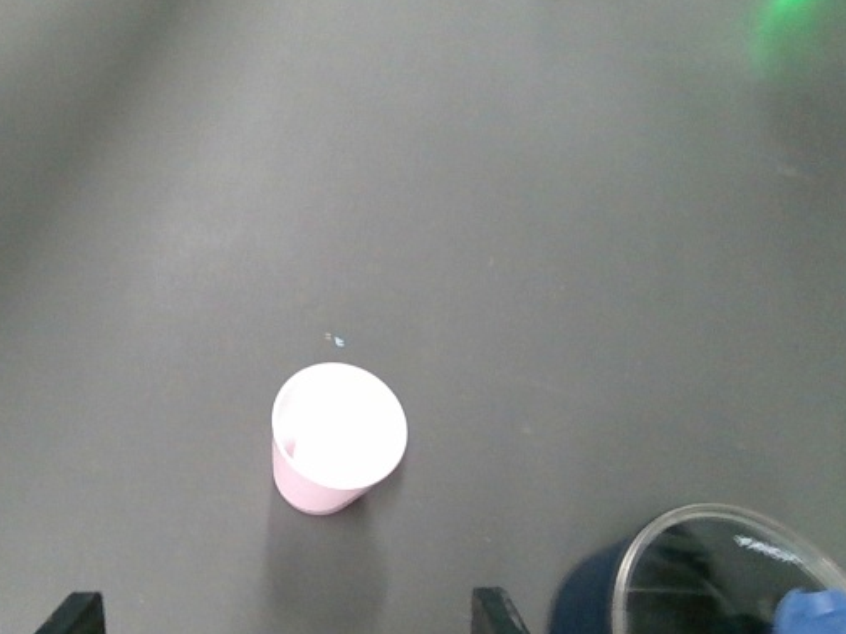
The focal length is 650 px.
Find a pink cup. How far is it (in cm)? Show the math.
Pixel: (339, 431)
Edge pixels: (339, 364), (339, 509)
Span in the image = 509 - 364 = 145 px
Actual span ~ 8.4 cm
Depth = focal length * actual span / span in the image = 650 * 8.4 / 145 = 37.7 cm
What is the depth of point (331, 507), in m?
0.395
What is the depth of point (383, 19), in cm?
68.4
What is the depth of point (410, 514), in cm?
43.1
